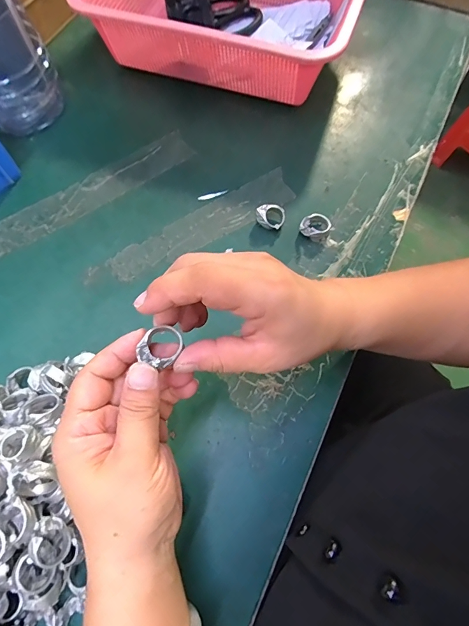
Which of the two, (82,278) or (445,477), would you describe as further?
(82,278)

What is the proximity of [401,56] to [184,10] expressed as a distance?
277 millimetres

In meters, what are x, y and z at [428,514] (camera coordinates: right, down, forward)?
(0.092, 0.095, 0.174)

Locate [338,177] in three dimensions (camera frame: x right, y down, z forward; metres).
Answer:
(0.111, -0.145, 0.392)

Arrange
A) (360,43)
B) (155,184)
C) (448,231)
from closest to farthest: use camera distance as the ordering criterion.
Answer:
(155,184)
(360,43)
(448,231)

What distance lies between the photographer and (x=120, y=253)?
0.359m

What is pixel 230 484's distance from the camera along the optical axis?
0.285 metres

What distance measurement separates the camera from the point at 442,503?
0.571 feet

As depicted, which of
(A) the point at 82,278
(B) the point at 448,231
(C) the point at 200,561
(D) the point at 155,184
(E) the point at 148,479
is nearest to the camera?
(E) the point at 148,479

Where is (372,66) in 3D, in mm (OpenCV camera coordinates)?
(172, -307, 457)

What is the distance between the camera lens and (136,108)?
43.3 centimetres

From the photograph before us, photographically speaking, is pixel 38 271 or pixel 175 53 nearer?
pixel 38 271

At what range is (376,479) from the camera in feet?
0.698

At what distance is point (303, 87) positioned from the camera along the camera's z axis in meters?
0.397

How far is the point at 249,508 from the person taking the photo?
0.279m

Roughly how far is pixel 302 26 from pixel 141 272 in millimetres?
357

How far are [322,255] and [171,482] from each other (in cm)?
25.0

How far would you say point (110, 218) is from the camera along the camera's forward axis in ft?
1.228

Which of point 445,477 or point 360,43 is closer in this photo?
point 445,477

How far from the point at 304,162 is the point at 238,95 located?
12.0cm

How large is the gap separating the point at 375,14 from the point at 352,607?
2.082ft

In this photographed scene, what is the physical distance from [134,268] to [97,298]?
4.5 centimetres

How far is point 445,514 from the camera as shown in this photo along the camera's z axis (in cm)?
16.9
